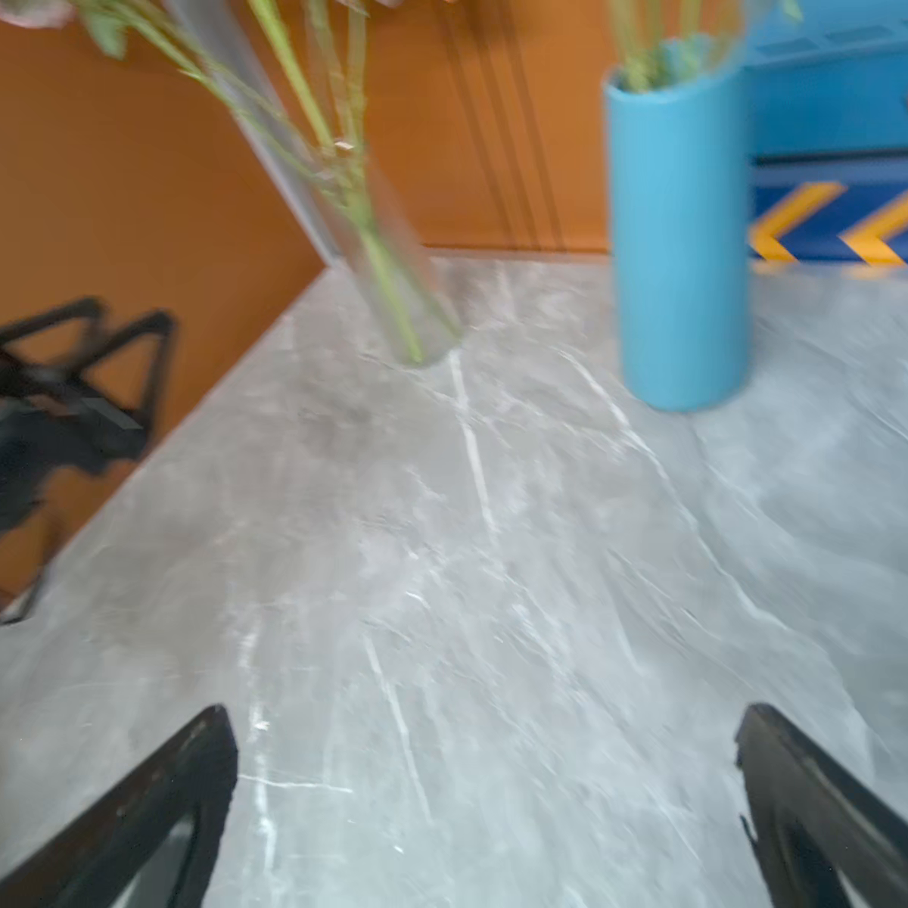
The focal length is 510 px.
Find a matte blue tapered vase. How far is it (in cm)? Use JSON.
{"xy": [677, 130], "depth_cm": 26.4}
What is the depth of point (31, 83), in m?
0.538
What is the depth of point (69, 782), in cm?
39.6
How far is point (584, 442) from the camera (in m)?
0.420
